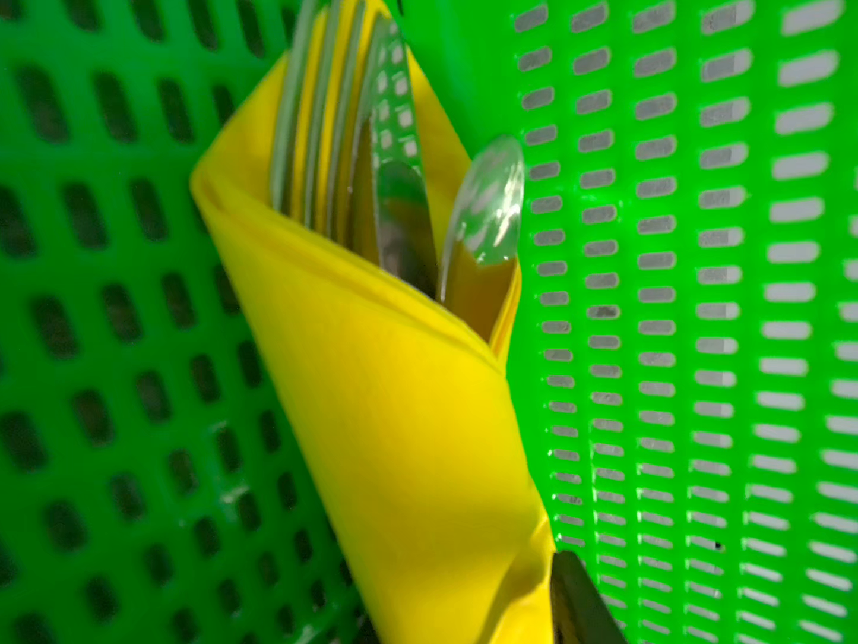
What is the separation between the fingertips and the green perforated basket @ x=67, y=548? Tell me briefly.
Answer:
Distance is 0.073 metres.
